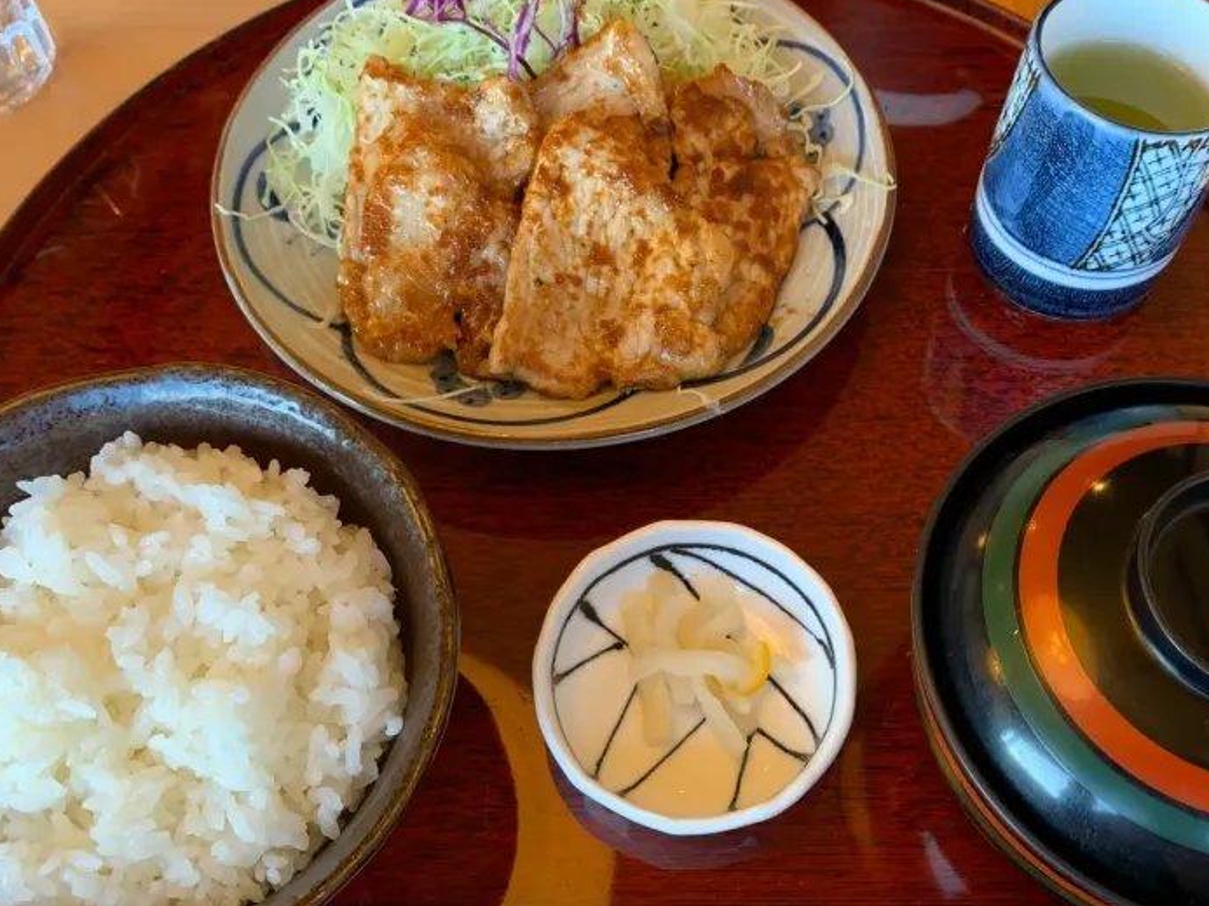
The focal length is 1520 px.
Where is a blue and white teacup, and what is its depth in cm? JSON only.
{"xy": [1101, 168], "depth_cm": 39.2}
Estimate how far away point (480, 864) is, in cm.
36.1
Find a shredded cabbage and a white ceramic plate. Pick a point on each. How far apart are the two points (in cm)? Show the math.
Shredded cabbage: at (485, 41), depth ≈ 46.9 cm
White ceramic plate: at (510, 407), depth ≈ 41.4 cm
Gap in the image plane ≈ 11.7 cm
Depth gap = 46.9 - 41.4 = 5.5 cm
Straight-line distance = √(gap in the image plane² + depth gap²) = √(11.7² + 5.5²) = 12.9 cm
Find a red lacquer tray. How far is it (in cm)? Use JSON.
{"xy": [735, 466], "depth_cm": 41.9}
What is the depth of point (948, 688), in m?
0.343
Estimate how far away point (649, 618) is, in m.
0.388
